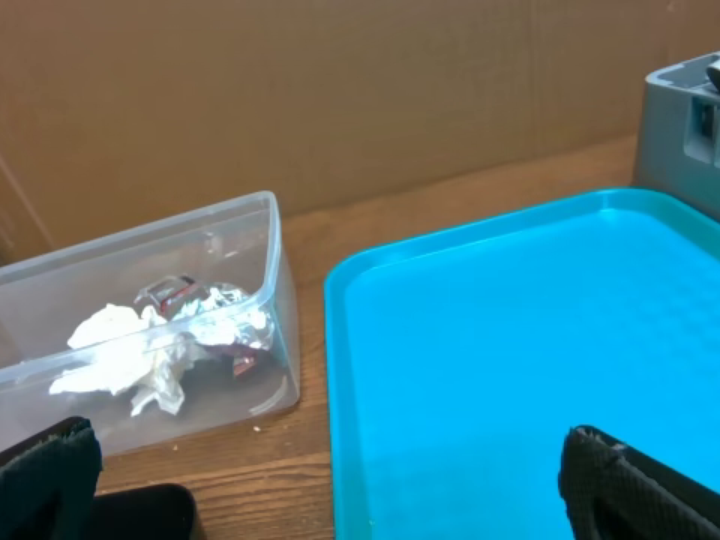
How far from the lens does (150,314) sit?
390 millimetres

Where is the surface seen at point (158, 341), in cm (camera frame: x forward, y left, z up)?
(27.6, 11.7, -4.1)

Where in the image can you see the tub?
(263, 239)

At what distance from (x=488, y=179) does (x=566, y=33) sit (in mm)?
171

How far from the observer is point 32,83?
55.6cm

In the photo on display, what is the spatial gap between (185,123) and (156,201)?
117 mm

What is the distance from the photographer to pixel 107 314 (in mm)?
403

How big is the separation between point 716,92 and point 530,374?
9.97 inches

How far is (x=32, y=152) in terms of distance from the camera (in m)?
0.60

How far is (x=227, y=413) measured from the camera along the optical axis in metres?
0.33

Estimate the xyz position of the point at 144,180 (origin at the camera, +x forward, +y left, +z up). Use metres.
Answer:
(0.616, 0.279, 0.116)

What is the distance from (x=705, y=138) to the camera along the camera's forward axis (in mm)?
382

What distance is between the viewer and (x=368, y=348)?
0.37 m

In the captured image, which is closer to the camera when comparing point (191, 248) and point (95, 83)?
point (191, 248)

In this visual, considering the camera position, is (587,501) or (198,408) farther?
(198,408)

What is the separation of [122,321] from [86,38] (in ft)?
1.15

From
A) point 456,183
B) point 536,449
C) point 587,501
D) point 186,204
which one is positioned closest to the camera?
point 587,501

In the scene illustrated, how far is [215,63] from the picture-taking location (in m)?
0.54

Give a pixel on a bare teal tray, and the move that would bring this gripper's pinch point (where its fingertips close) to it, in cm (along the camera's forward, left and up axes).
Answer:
[527,360], offset (22.8, -11.5, -2.5)
